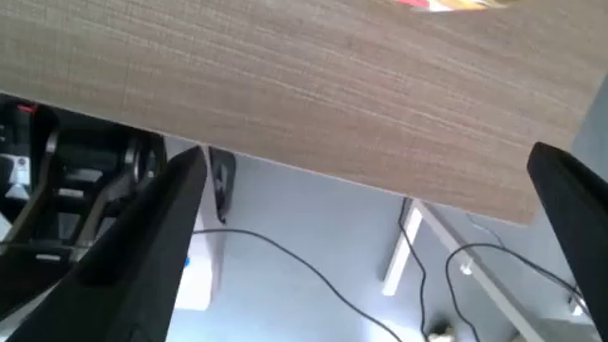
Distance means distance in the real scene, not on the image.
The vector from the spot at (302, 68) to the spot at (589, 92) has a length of 25.9 cm.
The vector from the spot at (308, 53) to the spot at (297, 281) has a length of 103.0 cm.
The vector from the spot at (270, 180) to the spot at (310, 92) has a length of 83.9 cm.
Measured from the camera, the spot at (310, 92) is 32.8 cm away.
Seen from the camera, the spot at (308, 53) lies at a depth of 31.9 cm.
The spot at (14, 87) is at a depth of 31.0 cm.
